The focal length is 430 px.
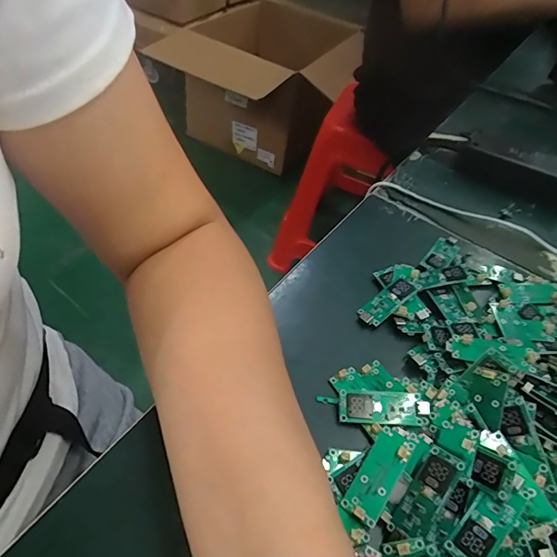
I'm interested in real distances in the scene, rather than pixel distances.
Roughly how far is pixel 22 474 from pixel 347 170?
1.265m

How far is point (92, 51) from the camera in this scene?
0.175m

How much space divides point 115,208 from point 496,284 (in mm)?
279

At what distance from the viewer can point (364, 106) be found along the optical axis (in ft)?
3.082

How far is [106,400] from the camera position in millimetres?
389

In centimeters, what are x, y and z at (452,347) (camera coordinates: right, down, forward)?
(10.9, 4.4, 26.9)

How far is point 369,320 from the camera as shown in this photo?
29.6 cm

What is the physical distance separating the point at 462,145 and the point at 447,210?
101 mm

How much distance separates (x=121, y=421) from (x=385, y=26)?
30.21 inches

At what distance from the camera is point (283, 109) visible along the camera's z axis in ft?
4.924

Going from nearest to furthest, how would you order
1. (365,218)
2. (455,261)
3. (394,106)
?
(455,261) → (365,218) → (394,106)

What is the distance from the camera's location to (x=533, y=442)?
0.221m

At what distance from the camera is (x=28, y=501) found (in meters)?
0.289

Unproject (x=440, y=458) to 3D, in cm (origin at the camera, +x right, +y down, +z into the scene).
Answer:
(8.2, 9.1, 21.5)

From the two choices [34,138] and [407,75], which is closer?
[34,138]

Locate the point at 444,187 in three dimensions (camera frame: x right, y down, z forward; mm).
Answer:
(165, -91, 425)

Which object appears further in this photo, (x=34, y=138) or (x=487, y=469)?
(x=487, y=469)

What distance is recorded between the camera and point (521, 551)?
19.4 centimetres

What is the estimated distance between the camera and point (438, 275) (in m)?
0.324

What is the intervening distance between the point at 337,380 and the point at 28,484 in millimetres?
223

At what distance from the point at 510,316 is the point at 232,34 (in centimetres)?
176.4

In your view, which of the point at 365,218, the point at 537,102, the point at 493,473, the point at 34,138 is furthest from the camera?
the point at 537,102

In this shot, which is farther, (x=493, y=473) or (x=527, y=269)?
(x=527, y=269)
